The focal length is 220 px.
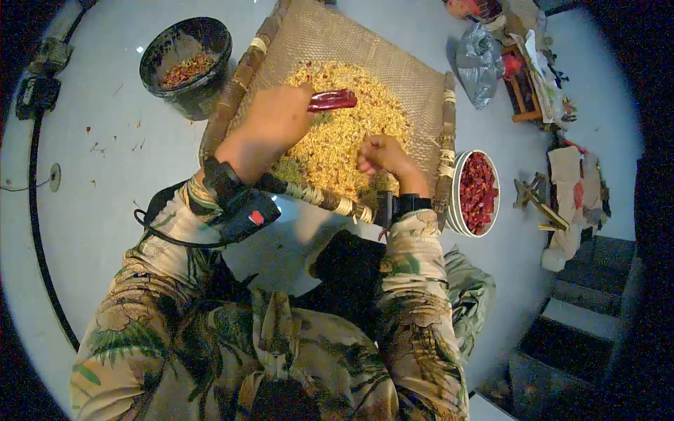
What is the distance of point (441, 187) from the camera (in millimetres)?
486

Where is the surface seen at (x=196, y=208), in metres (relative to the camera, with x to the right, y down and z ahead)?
(-0.138, 0.000, 0.207)

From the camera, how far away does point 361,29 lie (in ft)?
1.568

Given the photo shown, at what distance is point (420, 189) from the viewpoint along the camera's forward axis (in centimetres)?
34.7

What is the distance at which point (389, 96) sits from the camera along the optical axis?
527 millimetres

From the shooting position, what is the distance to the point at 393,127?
511 millimetres

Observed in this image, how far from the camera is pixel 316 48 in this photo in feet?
1.486

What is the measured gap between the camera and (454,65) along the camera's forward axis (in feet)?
2.906

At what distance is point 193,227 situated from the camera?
0.205m

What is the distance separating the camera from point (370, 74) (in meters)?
0.510

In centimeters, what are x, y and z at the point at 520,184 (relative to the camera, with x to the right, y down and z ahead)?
(160.2, -19.4, 119.2)
